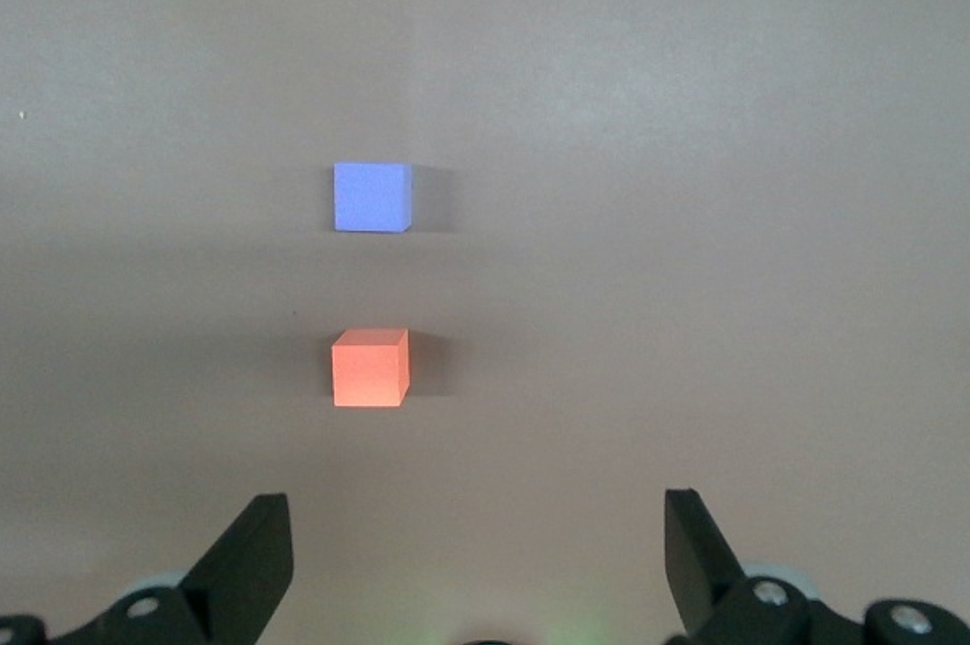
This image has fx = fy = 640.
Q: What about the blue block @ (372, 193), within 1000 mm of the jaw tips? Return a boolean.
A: true
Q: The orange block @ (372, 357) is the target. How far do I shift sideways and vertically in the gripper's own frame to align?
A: Move the gripper 12.3 cm left and 7.0 cm down.
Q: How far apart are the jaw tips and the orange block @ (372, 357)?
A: 44.6 cm away.
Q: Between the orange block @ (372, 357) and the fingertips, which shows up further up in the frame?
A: The orange block @ (372, 357) is further up in the frame.
